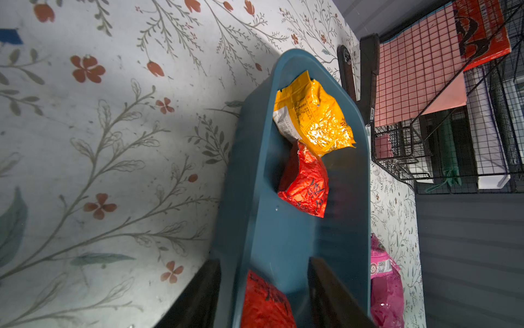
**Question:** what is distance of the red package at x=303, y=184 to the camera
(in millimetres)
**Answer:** ~176 mm

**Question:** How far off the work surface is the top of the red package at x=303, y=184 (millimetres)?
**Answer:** ~41 mm

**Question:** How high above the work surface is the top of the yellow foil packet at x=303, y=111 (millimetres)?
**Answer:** ~58 mm

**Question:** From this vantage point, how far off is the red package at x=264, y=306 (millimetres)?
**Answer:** ~121 mm

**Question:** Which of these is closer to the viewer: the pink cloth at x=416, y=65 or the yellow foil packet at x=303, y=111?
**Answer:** the yellow foil packet

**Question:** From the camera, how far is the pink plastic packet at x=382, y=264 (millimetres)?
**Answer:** ~240 mm

